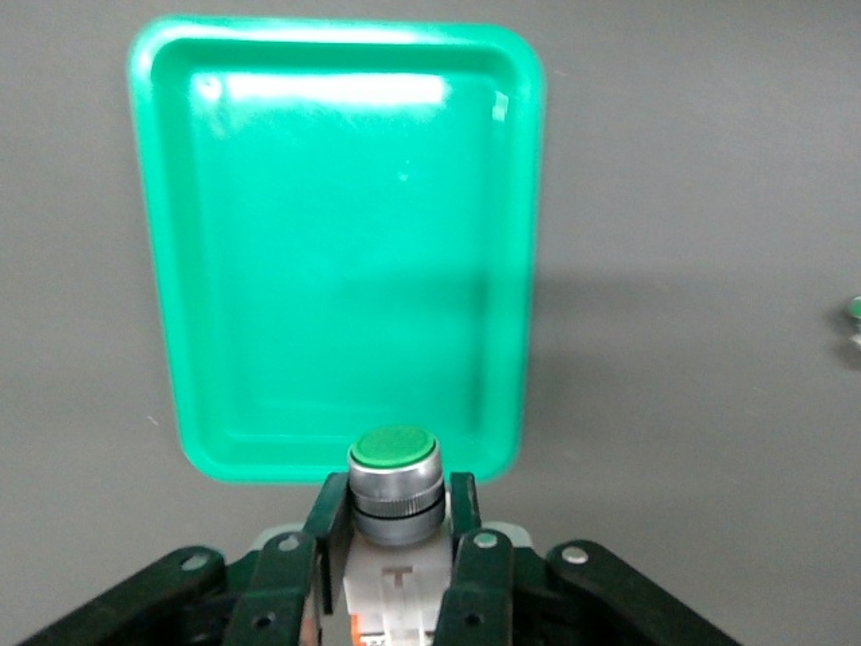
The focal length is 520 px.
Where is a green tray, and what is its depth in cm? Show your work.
Position in the image: (339, 171)
Edge pixels: (154, 249), (532, 249)
Size in the image = 532 - 154 = 378 px
Physical size: about 26.1 cm
Distance from the camera = focal length * physical size / size in the image = 520 * 26.1 / 378 = 35.9 cm
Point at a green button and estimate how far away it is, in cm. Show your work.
Position in the image: (390, 447)
Edge pixels: (351, 446), (433, 446)
Size in the image = 433 - 351 = 82 px
Physical size: about 2.5 cm
Distance from the camera = focal length * physical size / size in the image = 520 * 2.5 / 82 = 15.9 cm
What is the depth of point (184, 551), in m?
0.111
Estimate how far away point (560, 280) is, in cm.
40.3
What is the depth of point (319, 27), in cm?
32.7
